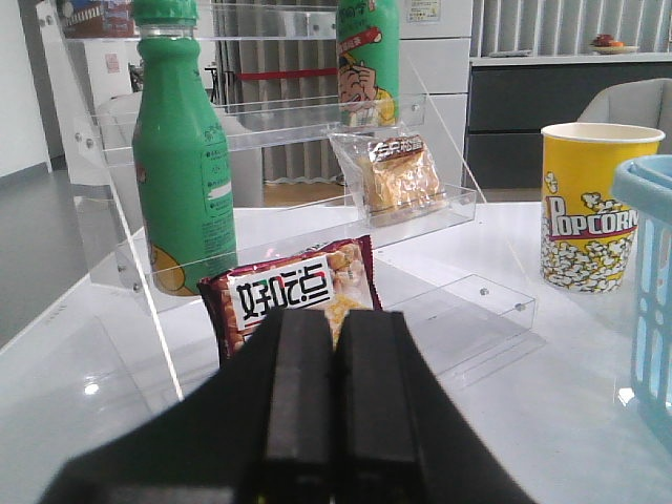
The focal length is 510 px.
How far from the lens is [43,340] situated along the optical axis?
0.52 metres

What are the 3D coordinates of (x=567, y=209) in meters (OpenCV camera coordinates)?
(0.251, -0.021, 0.563)

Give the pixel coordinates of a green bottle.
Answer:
(184, 168)

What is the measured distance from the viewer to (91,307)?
593 millimetres

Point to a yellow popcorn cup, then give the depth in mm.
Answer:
(594,209), 546 mm

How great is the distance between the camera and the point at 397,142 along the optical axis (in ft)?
1.66

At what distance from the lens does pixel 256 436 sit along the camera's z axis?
71 millimetres

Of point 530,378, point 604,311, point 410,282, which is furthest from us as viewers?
point 410,282

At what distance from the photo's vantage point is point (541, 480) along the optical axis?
1.112ft

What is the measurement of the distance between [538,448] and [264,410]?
350mm

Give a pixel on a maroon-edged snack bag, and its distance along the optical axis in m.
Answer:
[294,294], 0.373 m

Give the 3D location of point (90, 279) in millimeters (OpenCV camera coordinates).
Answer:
(-312, 65, 657)

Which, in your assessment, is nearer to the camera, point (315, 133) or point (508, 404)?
point (508, 404)

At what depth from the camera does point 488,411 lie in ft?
1.33

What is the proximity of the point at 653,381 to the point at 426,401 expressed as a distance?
366 millimetres

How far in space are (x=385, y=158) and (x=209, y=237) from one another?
19.8 cm

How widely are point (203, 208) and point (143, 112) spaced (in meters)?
0.08

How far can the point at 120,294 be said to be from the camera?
0.62m

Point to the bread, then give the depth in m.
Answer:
(394, 179), 0.495 m

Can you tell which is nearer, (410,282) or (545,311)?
(545,311)

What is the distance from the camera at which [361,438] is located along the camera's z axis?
0.07m
